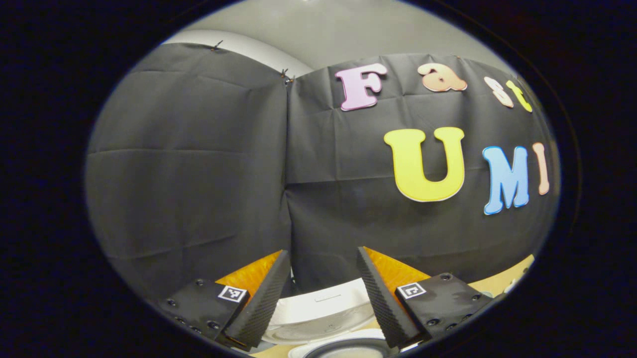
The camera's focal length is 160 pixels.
1. What's the distance from my viewpoint to the spot at pixel x=394, y=178?
about 57.8 centimetres
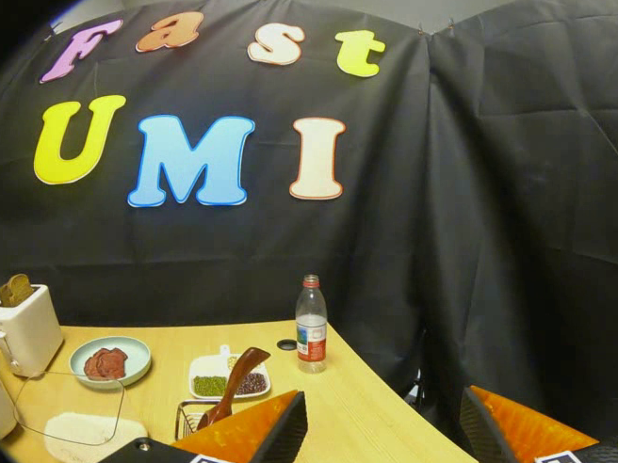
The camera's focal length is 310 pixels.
2. What's the distance from my viewpoint to the spot at pixel x=537, y=365?
about 53.8 centimetres
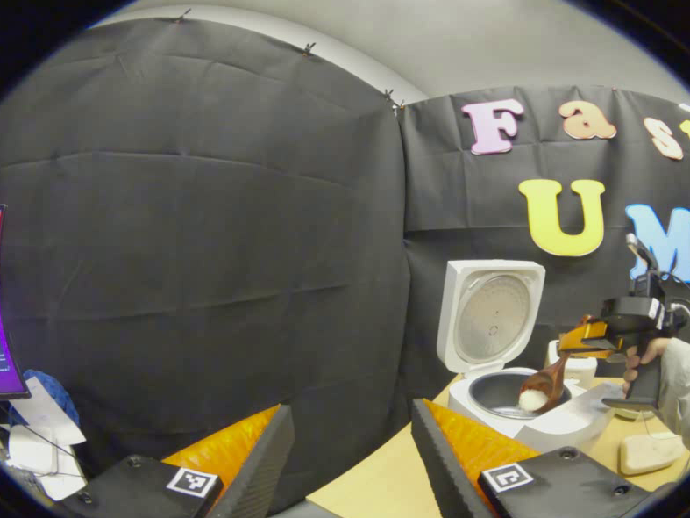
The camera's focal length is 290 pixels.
3. What's the distance from my viewpoint to the spot at pixel x=166, y=197?
about 55.7 centimetres
